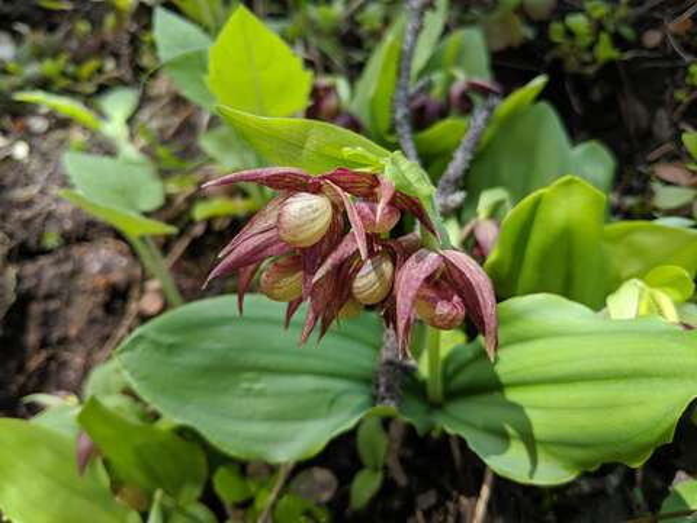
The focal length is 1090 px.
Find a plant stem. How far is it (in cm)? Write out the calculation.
Position in the image: (434, 365)
Endpoints: (431, 327), (436, 403)
Span in the image = sqrt((436 - 431)**2 + (403 - 327)**2) = 76 px
Physical span ~ 1.7 cm
Depth = focal length * physical span / span in the image = 1090 * 1.7 / 76 = 24.4 cm
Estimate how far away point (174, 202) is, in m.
0.358
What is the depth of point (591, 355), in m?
0.219
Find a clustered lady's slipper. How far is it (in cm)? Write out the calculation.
Position in the image: (353, 254)
Endpoints: (205, 185), (495, 313)
Span in the image = sqrt((495 - 205)**2 + (313 - 185)**2) = 317 px
Physical span ~ 5.8 cm
Depth = focal length * physical span / span in the image = 1090 * 5.8 / 317 = 19.9 cm
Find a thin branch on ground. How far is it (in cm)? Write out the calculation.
Position in the image: (463, 157)
Endpoints: (440, 211), (491, 93)
Span in the image = sqrt((491 - 440)**2 + (211 - 93)**2) = 129 px
Physical span ~ 3.2 cm
Depth = focal length * physical span / span in the image = 1090 * 3.2 / 129 = 27.0 cm
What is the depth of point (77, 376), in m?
0.319
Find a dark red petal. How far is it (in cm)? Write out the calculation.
Position in the image: (269, 179)
Endpoints: (205, 183), (315, 179)
Span in the image = sqrt((315 - 205)**2 + (183 - 179)**2) = 110 px
Physical span ~ 2.0 cm
Depth = focal length * physical span / span in the image = 1090 * 2.0 / 110 = 19.8 cm
